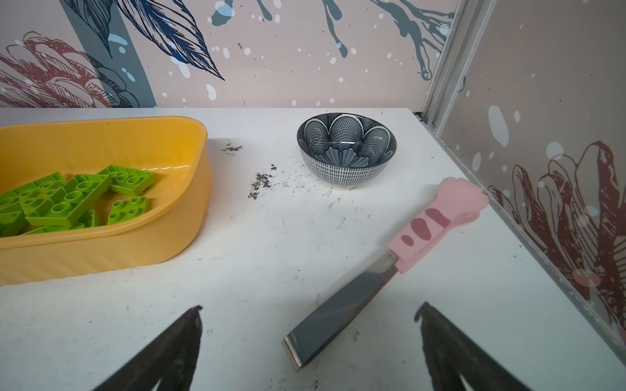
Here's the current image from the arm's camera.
Prompt: fingertips—the pink-handled knife seen at (379, 274) distance?
Response: 9.8 cm

